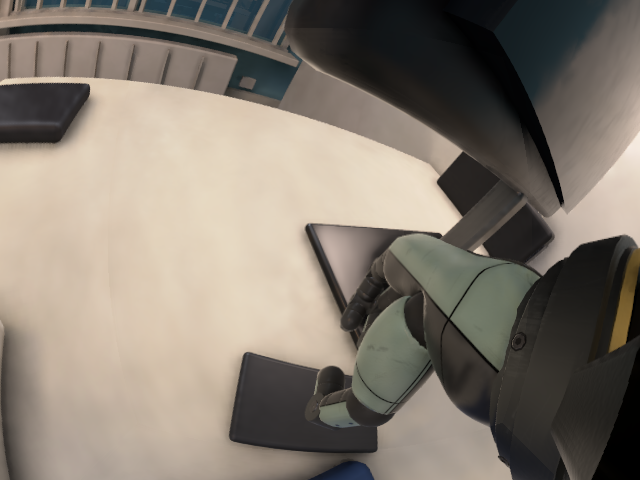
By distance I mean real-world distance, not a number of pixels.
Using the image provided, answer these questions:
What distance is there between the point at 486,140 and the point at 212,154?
0.355 metres

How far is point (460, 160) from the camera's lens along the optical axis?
30.50 inches

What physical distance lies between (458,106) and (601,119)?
186mm

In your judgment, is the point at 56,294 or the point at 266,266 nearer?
the point at 56,294

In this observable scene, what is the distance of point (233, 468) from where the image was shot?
145 mm

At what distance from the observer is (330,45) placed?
0.075m

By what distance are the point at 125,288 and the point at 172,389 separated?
9.6 cm

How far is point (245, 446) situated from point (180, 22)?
7.572ft

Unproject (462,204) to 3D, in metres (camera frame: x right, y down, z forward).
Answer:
(0.454, -0.113, 0.776)

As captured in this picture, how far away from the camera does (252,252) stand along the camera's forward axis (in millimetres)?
294

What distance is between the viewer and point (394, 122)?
45.28 inches

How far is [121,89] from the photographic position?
35.9cm

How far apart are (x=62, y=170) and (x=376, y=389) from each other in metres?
0.378

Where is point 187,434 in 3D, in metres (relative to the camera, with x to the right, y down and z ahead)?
(-0.098, 0.144, 0.147)

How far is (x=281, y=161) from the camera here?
44.7 cm

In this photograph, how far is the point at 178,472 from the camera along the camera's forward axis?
0.123 metres

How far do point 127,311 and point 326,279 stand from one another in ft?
0.712

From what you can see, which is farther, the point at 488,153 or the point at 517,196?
the point at 517,196

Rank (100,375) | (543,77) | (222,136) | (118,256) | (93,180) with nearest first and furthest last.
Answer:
(543,77)
(100,375)
(118,256)
(93,180)
(222,136)

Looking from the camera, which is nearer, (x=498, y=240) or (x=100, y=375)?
(x=100, y=375)

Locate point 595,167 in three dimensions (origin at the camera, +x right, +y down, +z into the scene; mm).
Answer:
(404, -106, 238)

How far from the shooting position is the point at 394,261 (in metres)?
0.118

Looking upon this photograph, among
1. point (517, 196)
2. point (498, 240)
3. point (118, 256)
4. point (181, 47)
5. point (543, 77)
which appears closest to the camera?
point (543, 77)
